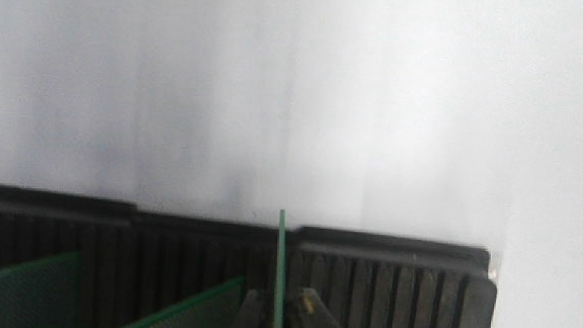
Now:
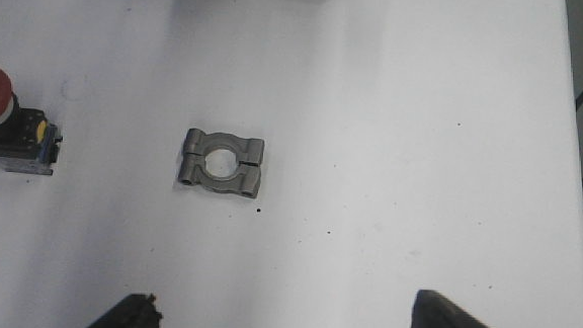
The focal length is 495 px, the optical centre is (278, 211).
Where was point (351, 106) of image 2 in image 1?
out of view
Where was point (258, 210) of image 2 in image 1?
out of view
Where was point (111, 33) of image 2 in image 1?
out of view
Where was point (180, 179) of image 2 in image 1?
out of view
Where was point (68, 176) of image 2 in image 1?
out of view
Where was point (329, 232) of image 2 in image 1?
out of view
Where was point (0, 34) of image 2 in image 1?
out of view
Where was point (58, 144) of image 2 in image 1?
out of view
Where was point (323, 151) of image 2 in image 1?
out of view
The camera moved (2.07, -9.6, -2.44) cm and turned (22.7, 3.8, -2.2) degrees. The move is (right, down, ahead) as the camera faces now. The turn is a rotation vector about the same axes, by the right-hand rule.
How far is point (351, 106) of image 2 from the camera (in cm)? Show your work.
Same point in image 1: out of view, so can't triangulate
Estimated depth ≈ 35.5 cm
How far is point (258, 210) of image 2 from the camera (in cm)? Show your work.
Same point in image 1: out of view, so can't triangulate
Estimated depth ≈ 32.8 cm
